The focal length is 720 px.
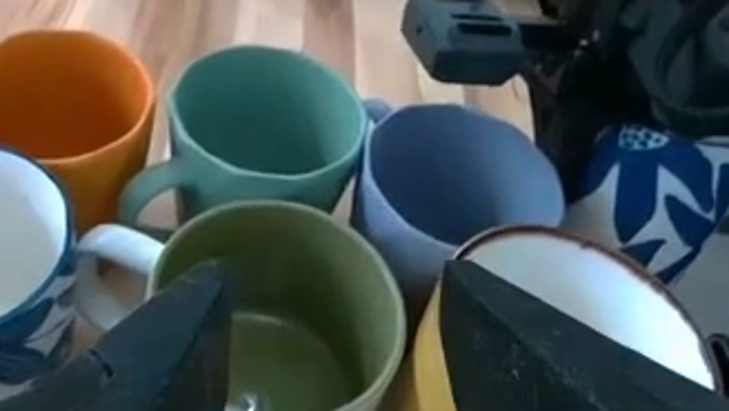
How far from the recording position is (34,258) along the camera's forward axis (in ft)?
0.885

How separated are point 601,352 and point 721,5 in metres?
0.222

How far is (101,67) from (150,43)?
0.232 metres

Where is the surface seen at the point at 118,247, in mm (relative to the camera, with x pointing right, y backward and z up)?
(-95, -270, -16)

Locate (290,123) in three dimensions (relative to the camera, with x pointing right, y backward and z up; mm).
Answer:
(-38, -361, 42)

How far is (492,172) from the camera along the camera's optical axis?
35.7 centimetres

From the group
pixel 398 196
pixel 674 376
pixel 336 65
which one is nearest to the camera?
pixel 674 376

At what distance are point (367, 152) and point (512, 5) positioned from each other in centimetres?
44.2

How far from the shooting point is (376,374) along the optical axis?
0.280 metres

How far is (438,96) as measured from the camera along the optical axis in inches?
22.88

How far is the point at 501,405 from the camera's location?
0.287ft

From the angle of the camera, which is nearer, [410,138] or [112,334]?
[112,334]

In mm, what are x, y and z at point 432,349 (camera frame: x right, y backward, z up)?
(22, -249, -48)

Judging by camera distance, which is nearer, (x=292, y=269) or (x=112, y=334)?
(x=112, y=334)

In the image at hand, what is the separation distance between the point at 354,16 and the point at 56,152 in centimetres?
34.7

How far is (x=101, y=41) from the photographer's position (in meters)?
0.322

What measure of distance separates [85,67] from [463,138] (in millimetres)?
185

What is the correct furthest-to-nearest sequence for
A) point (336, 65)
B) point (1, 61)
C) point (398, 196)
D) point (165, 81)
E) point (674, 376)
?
point (336, 65)
point (165, 81)
point (398, 196)
point (1, 61)
point (674, 376)

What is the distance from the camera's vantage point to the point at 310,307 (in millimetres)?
331

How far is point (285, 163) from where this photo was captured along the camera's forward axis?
0.372m

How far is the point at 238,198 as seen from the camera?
0.297 metres

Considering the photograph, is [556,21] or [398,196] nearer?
[556,21]

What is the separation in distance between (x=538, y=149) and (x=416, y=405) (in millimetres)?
144
